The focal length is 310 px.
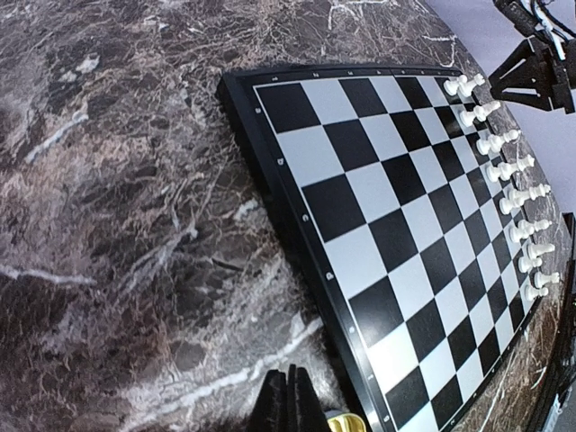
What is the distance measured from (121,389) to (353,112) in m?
0.208

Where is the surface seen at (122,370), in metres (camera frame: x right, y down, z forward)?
(-0.074, 0.072, 0.119)

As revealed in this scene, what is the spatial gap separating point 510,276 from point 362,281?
7.24 inches

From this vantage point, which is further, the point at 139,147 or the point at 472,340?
the point at 472,340

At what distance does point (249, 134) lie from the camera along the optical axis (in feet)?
0.517

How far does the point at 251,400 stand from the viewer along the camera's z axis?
13.9 cm

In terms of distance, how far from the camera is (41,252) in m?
0.116

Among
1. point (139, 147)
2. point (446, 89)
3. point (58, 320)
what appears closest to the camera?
point (58, 320)

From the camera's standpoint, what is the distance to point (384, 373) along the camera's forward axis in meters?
0.152

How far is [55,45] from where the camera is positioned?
13.7 cm

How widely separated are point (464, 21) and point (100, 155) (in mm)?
549

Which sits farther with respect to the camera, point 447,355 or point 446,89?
point 446,89

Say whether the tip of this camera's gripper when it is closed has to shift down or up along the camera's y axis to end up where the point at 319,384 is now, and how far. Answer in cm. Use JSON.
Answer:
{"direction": "down", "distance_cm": 3.9}

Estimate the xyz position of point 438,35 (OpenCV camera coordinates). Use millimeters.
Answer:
(209, -239, 322)

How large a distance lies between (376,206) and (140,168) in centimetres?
13.3

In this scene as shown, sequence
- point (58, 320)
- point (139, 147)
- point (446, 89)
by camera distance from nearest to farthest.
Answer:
point (58, 320)
point (139, 147)
point (446, 89)

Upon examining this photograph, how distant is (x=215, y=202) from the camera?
15.8 cm

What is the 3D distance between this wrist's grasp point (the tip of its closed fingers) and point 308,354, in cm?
6.8

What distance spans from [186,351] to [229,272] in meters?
0.045

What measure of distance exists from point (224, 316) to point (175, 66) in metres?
0.147

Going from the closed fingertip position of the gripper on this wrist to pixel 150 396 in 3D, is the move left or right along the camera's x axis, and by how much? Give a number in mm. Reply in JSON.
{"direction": "left", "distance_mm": 64}

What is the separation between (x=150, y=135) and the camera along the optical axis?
151 millimetres

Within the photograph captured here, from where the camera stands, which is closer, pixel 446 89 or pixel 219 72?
pixel 219 72

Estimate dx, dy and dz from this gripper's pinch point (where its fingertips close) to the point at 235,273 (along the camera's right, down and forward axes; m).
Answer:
(-0.025, -0.026, 0.060)

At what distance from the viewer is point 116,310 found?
0.412 ft

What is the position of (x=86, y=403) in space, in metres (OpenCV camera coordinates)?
(-0.091, 0.088, 0.107)

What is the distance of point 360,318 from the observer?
0.154 meters
